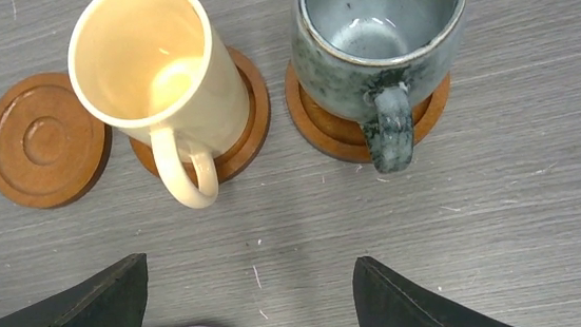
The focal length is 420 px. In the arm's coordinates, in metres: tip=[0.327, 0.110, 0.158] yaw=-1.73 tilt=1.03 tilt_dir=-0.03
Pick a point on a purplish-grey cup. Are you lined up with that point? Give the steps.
Purplish-grey cup: pixel (376, 34)
Where the gripper would land if lowered straight down: (293, 269)
Offset right in the image ≈ 0.060 m
Offset up in the image ≈ 0.156 m
Image right, in the arm's axes = (cos(yaw), sin(yaw)) = (cos(-1.73), sin(-1.73)) = (-0.159, -0.987)
Image up, in the arm's axes = (-sin(yaw), cos(yaw)) = (0.987, -0.159)
Move = offset right · image right + offset up · image up = 0.060 · (-0.159, -0.987) + 0.156 · (0.987, -0.159) = (0.144, -0.084) m
Goal = tip + move = (0.327, 0.110) + (0.144, -0.084) = (0.471, 0.026) m
Distance to move = √(0.144² + (-0.084)²) = 0.167 m
Lined up (within 0.02 m)? 0.167 ≥ 0.02, so no
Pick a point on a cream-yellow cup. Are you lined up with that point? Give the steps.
Cream-yellow cup: pixel (153, 71)
Where the gripper would land if lowered straight down: (293, 269)
Offset right in the image ≈ -0.093 m
Offset up in the image ≈ 0.138 m
Image right, in the arm's axes = (cos(yaw), sin(yaw)) = (cos(-1.73), sin(-1.73)) = (-0.159, -0.987)
Image up, in the arm's axes = (-sin(yaw), cos(yaw)) = (0.987, -0.159)
Move = offset right · image right + offset up · image up = -0.093 · (-0.159, -0.987) + 0.138 · (0.987, -0.159) = (0.151, 0.070) m
Goal = tip + move = (0.327, 0.110) + (0.151, 0.070) = (0.478, 0.180) m
Distance to move = √(0.151² + 0.070²) = 0.166 m
Lined up (within 0.02 m)? 0.166 ≥ 0.02, so no
